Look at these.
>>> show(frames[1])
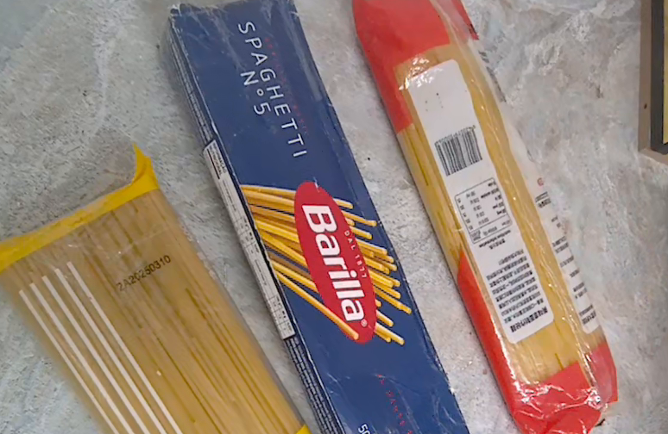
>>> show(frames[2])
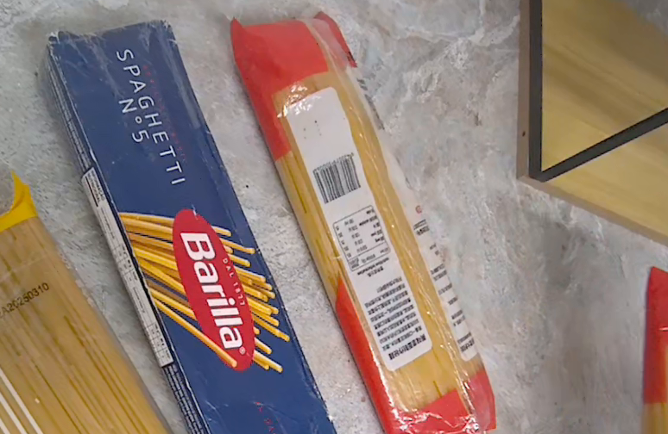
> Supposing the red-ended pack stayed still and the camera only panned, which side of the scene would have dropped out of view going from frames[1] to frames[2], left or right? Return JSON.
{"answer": "left"}
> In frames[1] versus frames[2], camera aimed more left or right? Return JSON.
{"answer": "left"}
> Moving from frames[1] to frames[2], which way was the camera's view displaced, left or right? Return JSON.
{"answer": "right"}
